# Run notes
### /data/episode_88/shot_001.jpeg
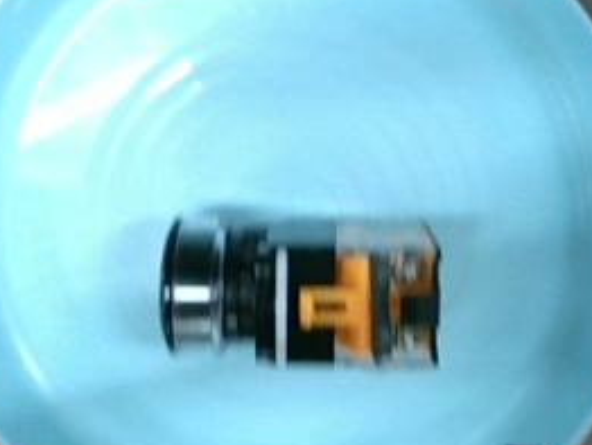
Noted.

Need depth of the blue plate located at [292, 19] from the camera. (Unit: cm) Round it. 22 cm
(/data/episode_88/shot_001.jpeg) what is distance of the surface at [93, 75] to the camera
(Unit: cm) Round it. 23 cm
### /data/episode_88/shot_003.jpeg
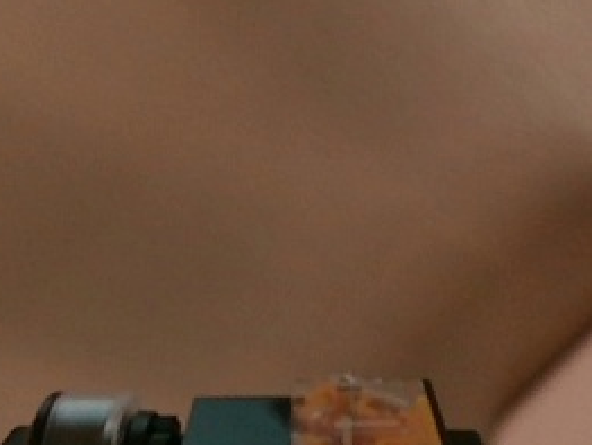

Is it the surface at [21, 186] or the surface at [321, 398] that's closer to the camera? the surface at [321, 398]
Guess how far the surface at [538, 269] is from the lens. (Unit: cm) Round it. 52 cm
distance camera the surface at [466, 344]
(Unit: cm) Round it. 54 cm
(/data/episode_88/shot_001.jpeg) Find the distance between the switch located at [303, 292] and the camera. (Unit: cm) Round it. 21 cm
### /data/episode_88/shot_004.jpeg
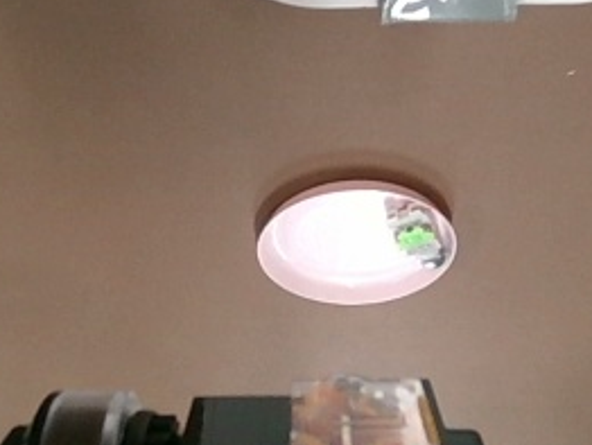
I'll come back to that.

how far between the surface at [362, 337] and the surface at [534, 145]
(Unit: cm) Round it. 35 cm
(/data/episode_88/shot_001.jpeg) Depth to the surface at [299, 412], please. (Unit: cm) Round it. 25 cm
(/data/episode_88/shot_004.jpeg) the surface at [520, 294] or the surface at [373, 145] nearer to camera the surface at [373, 145]
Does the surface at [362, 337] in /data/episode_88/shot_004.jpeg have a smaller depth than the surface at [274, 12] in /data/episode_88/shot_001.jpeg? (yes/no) no
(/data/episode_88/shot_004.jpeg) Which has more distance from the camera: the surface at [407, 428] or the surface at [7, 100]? the surface at [7, 100]
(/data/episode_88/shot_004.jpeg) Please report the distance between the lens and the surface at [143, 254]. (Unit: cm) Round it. 85 cm
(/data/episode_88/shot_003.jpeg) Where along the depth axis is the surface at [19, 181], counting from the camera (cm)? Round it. 42 cm
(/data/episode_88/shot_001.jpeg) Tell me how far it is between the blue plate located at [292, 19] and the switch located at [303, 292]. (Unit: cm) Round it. 7 cm
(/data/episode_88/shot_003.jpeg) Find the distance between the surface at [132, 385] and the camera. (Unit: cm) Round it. 50 cm
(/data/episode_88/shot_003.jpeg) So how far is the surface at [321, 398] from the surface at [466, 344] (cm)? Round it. 40 cm
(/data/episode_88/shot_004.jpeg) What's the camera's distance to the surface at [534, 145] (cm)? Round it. 72 cm
